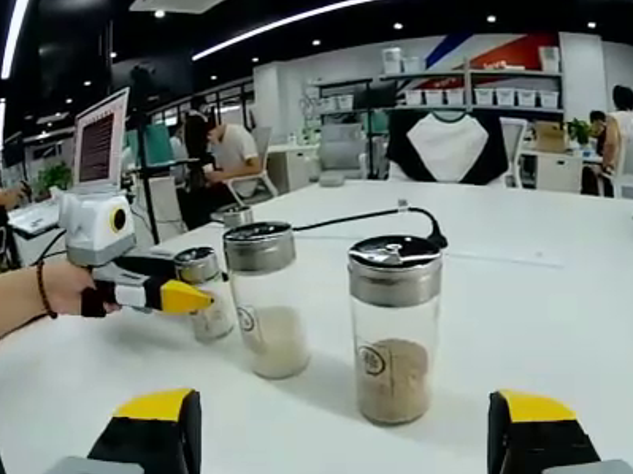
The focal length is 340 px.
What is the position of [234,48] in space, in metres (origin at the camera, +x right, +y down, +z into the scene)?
(-1.571, -3.457, 5.337)

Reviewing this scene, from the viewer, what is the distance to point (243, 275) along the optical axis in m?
0.232

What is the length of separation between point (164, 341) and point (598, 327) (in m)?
0.456

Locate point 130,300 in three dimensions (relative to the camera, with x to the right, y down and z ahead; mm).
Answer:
(-175, 58, 276)

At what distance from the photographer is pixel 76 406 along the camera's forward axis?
0.216 metres

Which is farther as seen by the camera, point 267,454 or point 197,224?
point 197,224

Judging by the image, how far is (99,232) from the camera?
0.280m

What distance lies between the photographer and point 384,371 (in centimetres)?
18.4

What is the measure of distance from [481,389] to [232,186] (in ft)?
7.136

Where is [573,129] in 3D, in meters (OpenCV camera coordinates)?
(2.230, -0.982, 2.196)

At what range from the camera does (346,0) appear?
327.4cm

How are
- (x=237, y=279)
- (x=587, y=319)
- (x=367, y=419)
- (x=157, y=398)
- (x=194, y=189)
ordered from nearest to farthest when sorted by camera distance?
(x=157, y=398) < (x=367, y=419) < (x=237, y=279) < (x=587, y=319) < (x=194, y=189)

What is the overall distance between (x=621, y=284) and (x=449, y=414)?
329 mm

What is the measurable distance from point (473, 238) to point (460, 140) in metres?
0.784

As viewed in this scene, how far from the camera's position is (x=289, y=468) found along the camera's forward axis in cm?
17.2

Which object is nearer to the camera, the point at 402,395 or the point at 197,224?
the point at 402,395

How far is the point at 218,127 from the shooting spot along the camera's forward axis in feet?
7.141

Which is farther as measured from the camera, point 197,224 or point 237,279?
point 197,224

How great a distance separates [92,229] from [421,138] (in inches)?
46.12

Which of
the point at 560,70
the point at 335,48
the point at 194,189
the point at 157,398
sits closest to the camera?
the point at 157,398

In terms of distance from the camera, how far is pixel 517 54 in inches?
146.88

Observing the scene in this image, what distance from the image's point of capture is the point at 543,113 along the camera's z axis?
11.617 ft

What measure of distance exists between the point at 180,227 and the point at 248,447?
234.3cm
